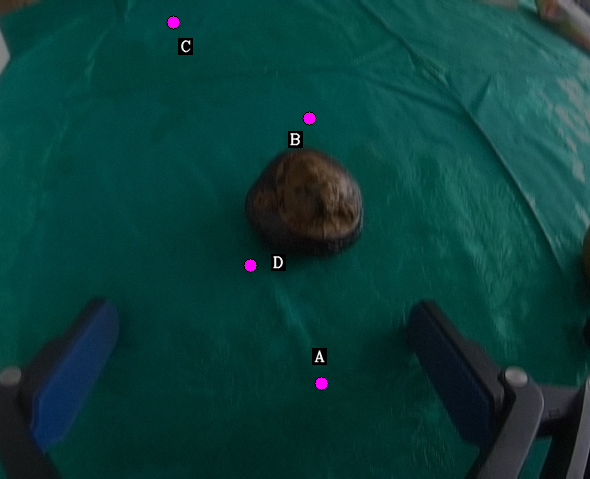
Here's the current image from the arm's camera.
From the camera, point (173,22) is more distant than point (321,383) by 11.7 cm.
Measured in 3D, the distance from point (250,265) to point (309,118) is 8.7 cm.
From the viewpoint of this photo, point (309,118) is 16.8 cm away.
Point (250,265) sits 12.5 cm from the camera.
